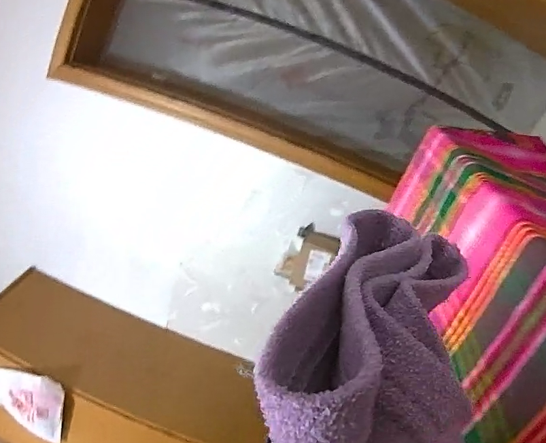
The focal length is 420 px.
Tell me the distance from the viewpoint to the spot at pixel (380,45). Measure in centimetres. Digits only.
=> 158
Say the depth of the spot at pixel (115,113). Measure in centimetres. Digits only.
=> 156
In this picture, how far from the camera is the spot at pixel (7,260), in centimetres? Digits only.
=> 188
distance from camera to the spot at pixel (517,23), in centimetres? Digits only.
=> 107
